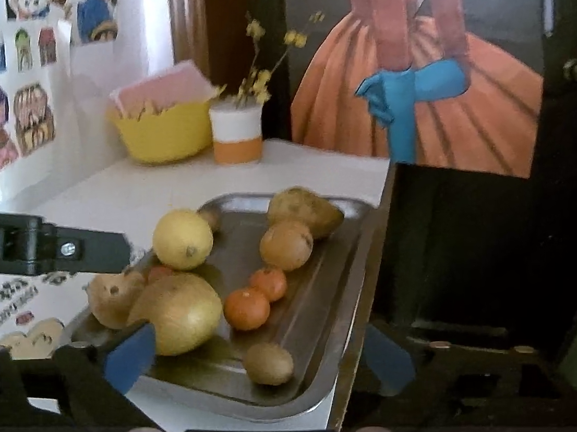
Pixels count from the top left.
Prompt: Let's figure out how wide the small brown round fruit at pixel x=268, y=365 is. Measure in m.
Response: 0.030 meters

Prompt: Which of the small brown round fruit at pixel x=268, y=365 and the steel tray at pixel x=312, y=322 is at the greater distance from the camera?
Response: the steel tray

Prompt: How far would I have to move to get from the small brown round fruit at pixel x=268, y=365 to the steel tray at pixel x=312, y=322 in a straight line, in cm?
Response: 6.9 centimeters

